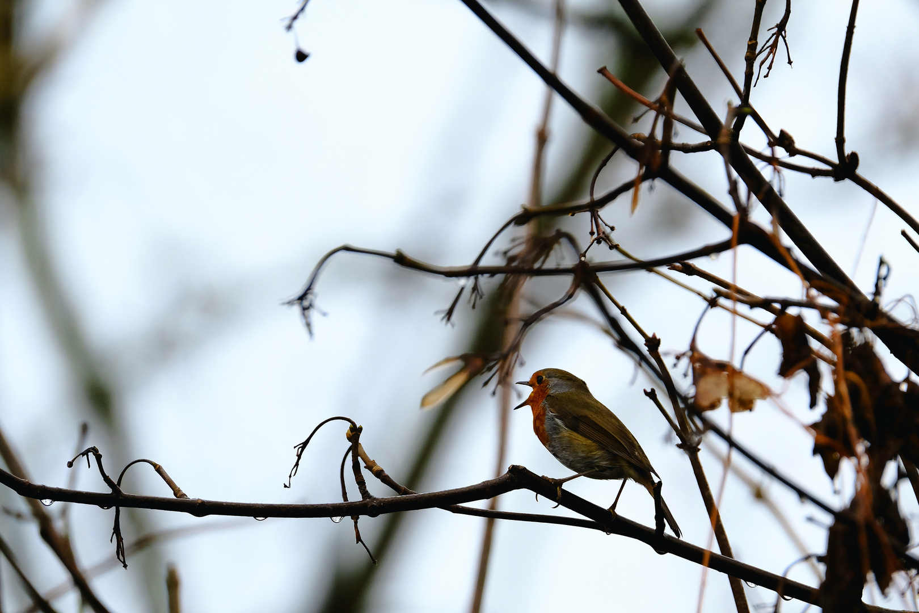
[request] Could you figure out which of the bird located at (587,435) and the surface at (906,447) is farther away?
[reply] The bird located at (587,435), by depth.
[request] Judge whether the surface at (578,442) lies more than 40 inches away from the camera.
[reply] No
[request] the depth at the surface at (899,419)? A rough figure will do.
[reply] 47 centimeters, roughly.
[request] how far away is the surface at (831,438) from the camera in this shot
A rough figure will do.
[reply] The camera is 46 centimeters from the surface at (831,438).
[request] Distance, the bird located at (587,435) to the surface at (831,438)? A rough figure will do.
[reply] I get 26 centimeters.
